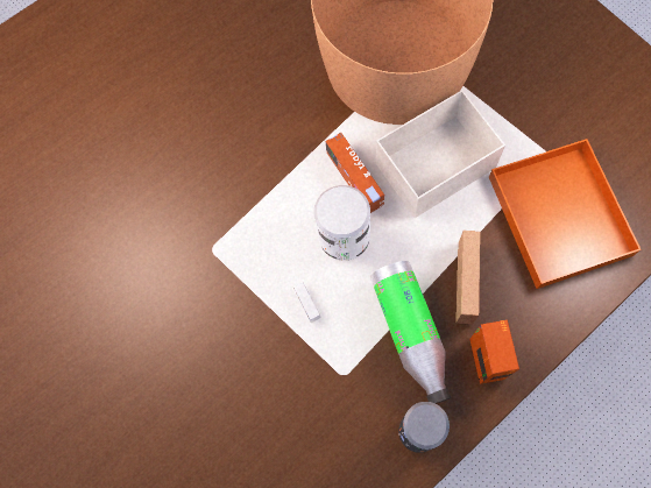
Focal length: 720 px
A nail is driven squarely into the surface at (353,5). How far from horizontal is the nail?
8°.
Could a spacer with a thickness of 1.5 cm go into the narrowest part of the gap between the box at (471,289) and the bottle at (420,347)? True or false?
True.
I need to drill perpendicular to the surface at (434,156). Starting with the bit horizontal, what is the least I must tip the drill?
90°.
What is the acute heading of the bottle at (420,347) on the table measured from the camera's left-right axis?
71°.
